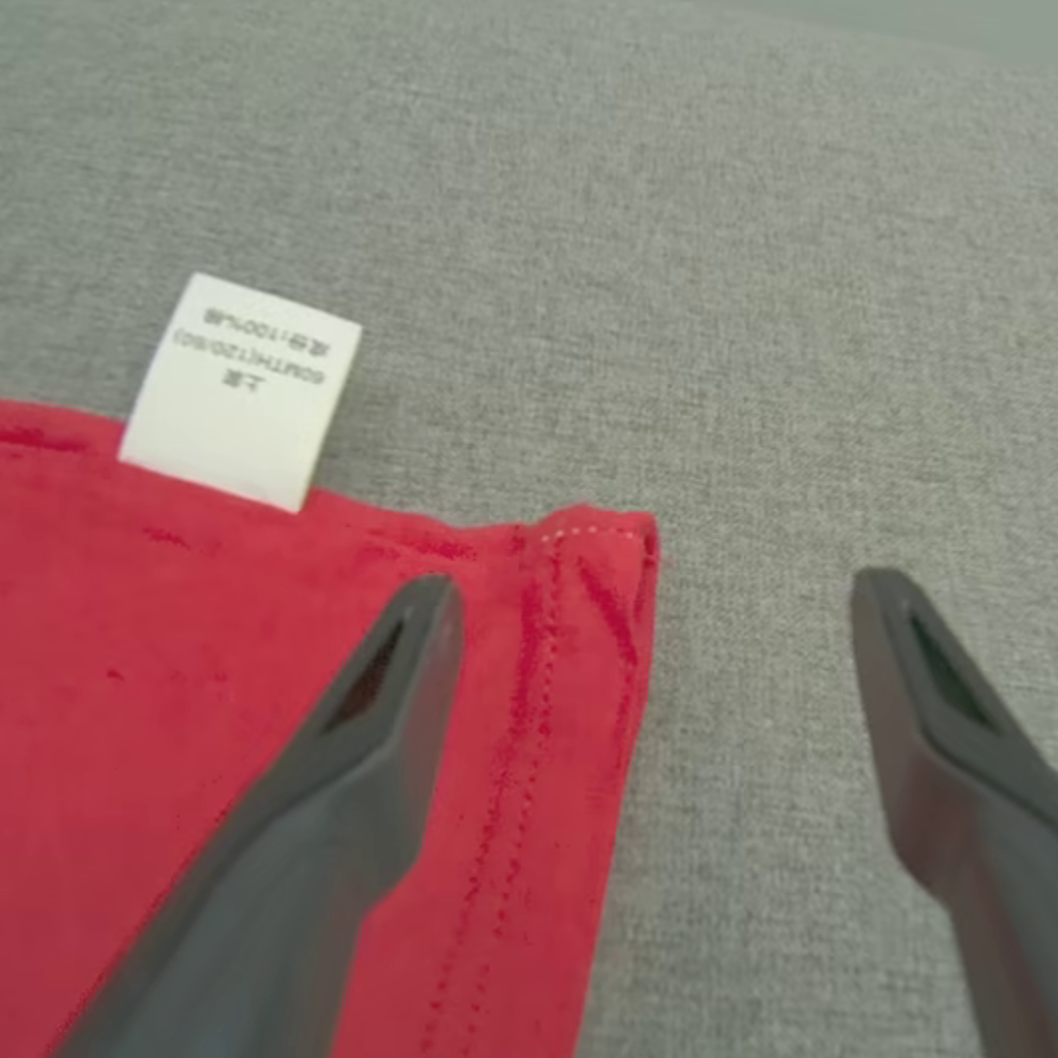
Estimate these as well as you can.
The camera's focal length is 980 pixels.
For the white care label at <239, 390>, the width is 3 cm.
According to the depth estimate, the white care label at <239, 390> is 14 cm from the camera.
